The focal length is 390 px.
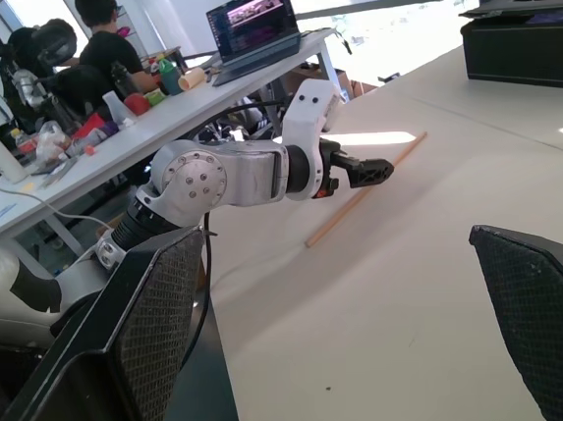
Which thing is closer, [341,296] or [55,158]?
[341,296]

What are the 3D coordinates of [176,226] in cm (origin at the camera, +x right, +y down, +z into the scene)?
(-9.0, 1.4, 33.4)

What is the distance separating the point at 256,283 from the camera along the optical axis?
0.419 metres

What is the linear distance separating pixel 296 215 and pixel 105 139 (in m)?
1.227

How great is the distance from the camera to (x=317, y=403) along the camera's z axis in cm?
28.5

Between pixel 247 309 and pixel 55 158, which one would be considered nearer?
pixel 247 309

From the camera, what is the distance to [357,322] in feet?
1.083

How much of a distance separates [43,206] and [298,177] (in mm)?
1002

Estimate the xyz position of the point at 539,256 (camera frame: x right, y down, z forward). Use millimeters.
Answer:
(50, 9, 74)

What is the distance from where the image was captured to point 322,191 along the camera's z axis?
418mm

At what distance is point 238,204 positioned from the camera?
13.96 inches

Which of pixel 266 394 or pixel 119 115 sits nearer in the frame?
pixel 266 394

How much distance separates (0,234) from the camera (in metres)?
1.072

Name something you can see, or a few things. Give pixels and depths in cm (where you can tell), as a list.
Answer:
- cluttered desk (168, 101)
- laptop (254, 15): 149.3 cm
- seated person (106, 38)

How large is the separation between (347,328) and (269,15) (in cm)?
144.0

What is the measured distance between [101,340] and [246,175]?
11.31 inches

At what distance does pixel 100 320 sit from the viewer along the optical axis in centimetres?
6.2

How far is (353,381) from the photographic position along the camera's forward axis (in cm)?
28.9
